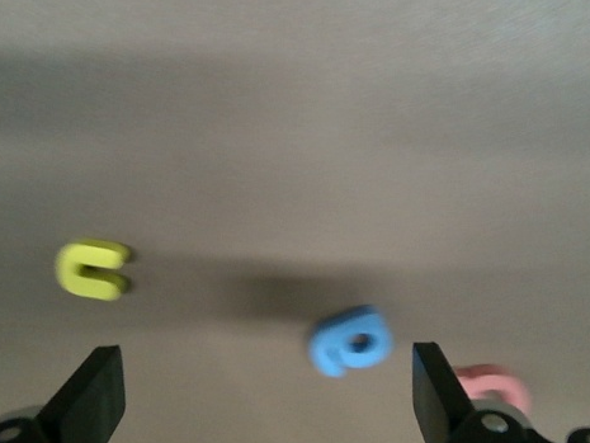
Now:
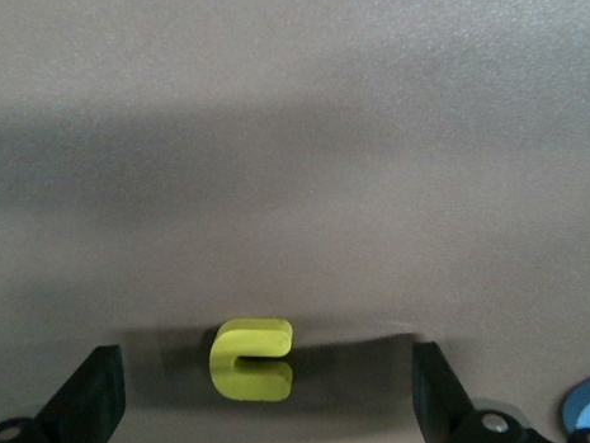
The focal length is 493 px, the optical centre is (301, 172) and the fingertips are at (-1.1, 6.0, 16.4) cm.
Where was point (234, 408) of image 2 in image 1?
[77, 300]
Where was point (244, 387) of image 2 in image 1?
[83, 287]
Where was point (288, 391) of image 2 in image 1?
[118, 294]
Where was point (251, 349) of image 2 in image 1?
[90, 261]
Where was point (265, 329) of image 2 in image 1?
[103, 248]
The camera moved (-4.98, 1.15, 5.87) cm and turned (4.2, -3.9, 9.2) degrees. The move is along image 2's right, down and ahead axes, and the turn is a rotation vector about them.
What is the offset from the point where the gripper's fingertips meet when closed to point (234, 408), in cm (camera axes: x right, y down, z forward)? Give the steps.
Same point in image 1: (77, 300)
Lens distortion: small
With the camera's turn undone = (77, 300) rotated by (-4.2, 3.9, -9.2) degrees = (137, 367)
Disparity in x = 137 - 234 = -97 px
Pixels from centre = 137 - 301 = -164 px
Depth = (focal length * move right - pixels from centre * move ahead) / disparity = (493 * (-4.98) - (-164) * 5.87) / (-97) = (-2455.14 - (-962.68)) / (-97) = -1492.46 / (-97) = 15.4 cm
Right of the camera = (x - centre x) * depth / focal length = (234 - 301) * 15.4 / 493 = -2.1 cm
Down from the camera = (y - centre y) * depth / focal length = (408 - 172) * 15.4 / 493 = 7.4 cm
From the fingertips = (right, down, depth) - fingertips = (-2.1, 7.4, 15.4) - (-1.1, 6.0, 16.4) = (-1.0, 1.4, -1.0) cm
Would the fingertips close on that exact spot? maybe
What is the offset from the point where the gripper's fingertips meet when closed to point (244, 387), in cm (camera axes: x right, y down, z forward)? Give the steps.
Same point in image 1: (83, 287)
Lens distortion: small
With the camera's turn undone = (83, 287) rotated by (-4.2, 3.9, -9.2) degrees = (141, 353)
Disparity in x = 141 - 244 = -103 px
Pixels from centre = 141 - 301 = -160 px
Depth = (focal length * move right - pixels from centre * move ahead) / disparity = (493 * (-4.98) - (-160) * 5.87) / (-103) = (-2455.14 - (-939.2)) / (-103) = -1515.94 / (-103) = 14.7 cm
Right of the camera = (x - centre x) * depth / focal length = (244 - 301) * 14.7 / 493 = -1.7 cm
Down from the camera = (y - centre y) * depth / focal length = (387 - 172) * 14.7 / 493 = 6.4 cm
From the fingertips = (right, down, depth) - fingertips = (-1.7, 6.4, 14.7) - (-1.1, 6.0, 16.4) = (-0.6, 0.4, -1.7) cm
Would the fingertips close on that exact spot? yes
